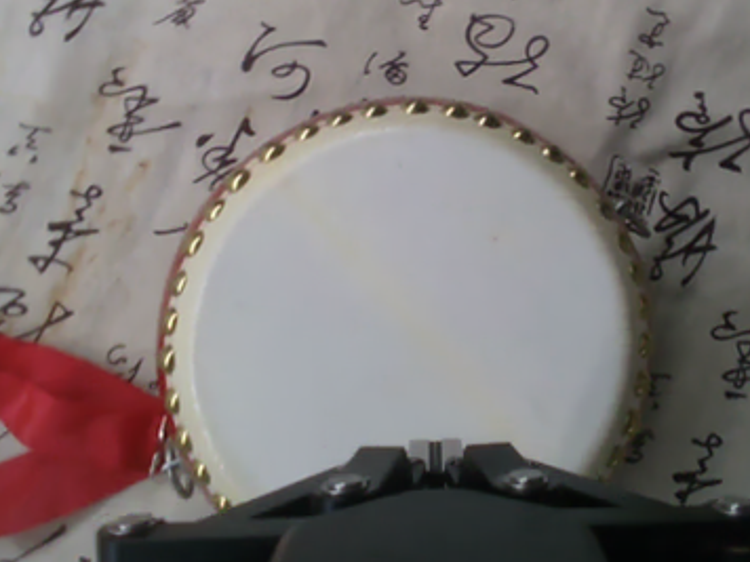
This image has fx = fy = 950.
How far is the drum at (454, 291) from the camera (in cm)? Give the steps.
True size ≈ 15.5 cm
Edges: (163, 314), (640, 277)
Size in pixels = √((640 - 163)² + (314 - 277)²) = 478 px
Depth = focal length · true size / size in pixels = 950 · 15.5 / 478 = 30.8 cm
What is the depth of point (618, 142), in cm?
41.9
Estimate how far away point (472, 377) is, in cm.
30.1
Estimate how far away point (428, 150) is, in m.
0.311
